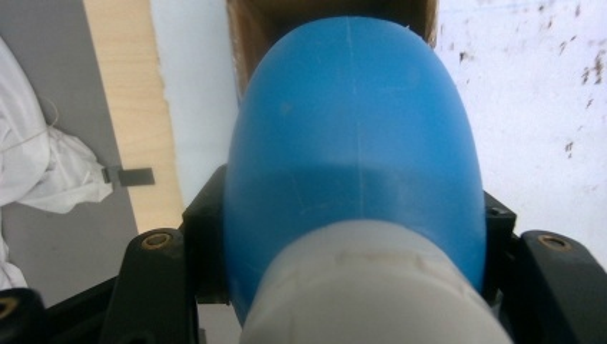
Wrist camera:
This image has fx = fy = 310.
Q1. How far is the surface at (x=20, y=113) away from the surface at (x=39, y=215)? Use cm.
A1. approx 41.1 cm

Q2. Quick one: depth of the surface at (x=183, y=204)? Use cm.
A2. 38.1 cm.

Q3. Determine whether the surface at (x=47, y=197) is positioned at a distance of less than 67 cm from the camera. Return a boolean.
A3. false

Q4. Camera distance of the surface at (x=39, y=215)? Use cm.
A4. The surface at (x=39, y=215) sits about 119.2 cm away.

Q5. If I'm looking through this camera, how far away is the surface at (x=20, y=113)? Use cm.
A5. Around 101.6 cm.

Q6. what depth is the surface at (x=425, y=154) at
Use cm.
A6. Maybe 6.9 cm.

